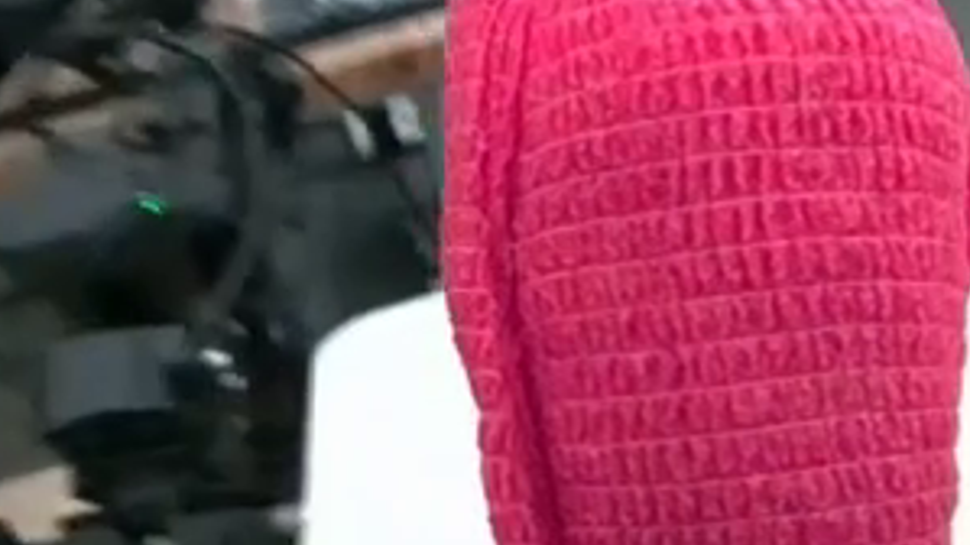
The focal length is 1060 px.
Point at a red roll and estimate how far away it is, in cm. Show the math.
Position in the image: (705, 342)
Edges: (476, 437), (956, 448)
Size in the image = sqrt((956 - 476)^2 + (448 - 437)^2) = 480 px
Actual size ≈ 3.2 cm
Distance from the camera = focal length * actual size / size in the image = 1060 * 3.2 / 480 = 7.1 cm
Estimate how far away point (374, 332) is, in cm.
37.6
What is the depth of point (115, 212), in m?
0.39
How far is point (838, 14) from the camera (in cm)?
6.5
